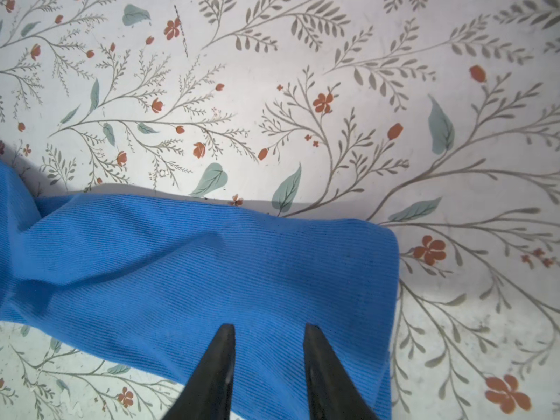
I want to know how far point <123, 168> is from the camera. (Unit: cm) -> 19.6
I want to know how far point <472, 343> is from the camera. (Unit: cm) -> 13.4
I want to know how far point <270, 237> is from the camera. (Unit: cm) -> 15.2
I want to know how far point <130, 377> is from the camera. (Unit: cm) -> 19.0
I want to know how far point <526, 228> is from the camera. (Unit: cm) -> 13.0
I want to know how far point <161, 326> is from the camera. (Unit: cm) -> 16.8
